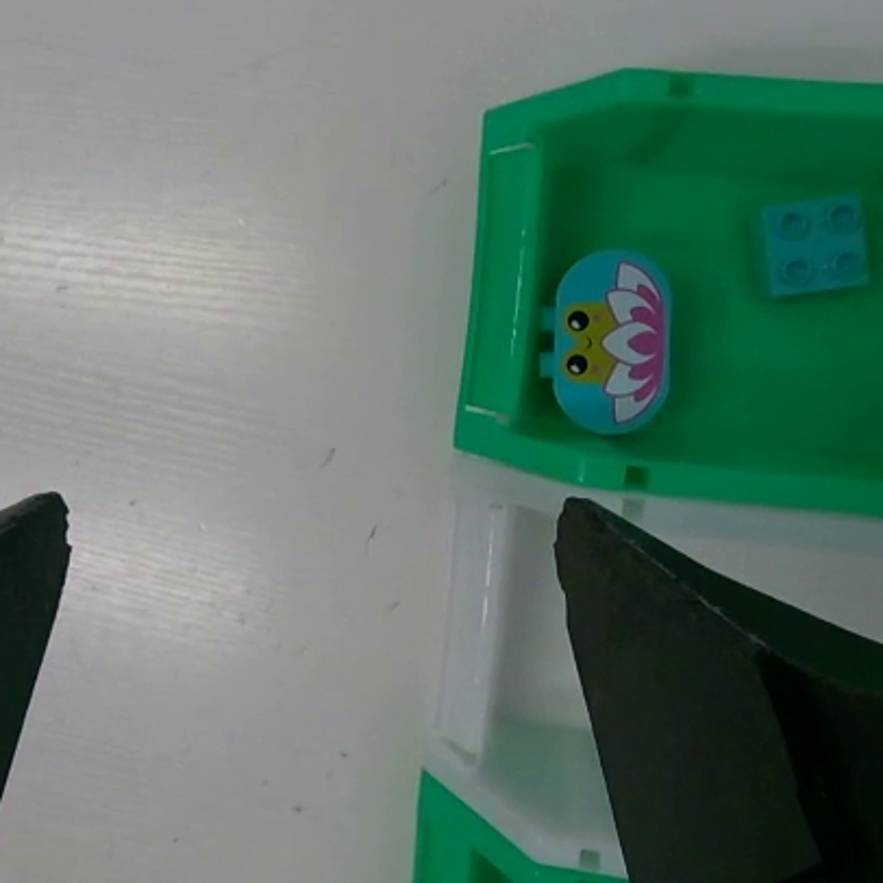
**Splitting the photo down the middle, which half would be safe to throw away if the green container at 866,401 is needed, right or left?**
left

**If the camera turned away from the small blue brick at 816,244 by mistake, from which edge of the view would the small blue brick at 816,244 leave, left or right?**
right

**If you read the photo like a line of English text, does the small blue brick at 816,244 come after or before the middle?**
after

